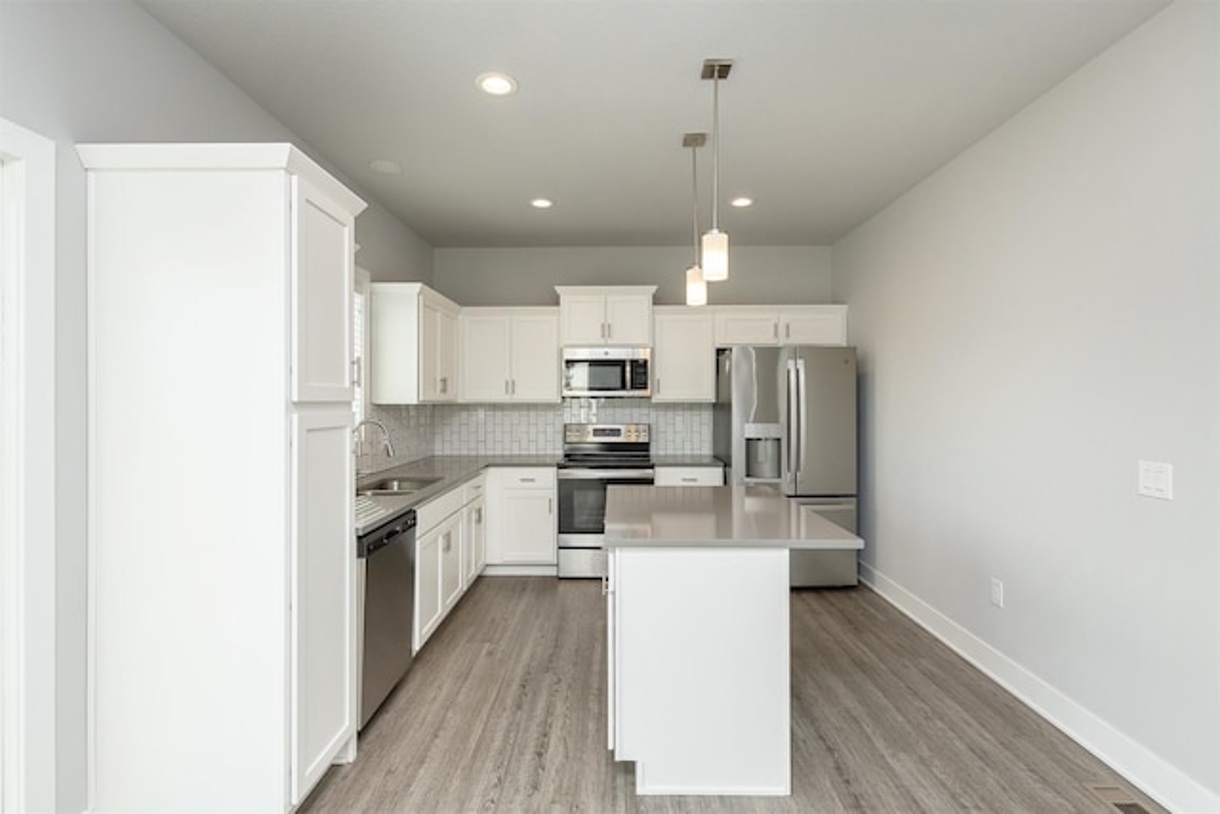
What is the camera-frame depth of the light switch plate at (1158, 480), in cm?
211.9
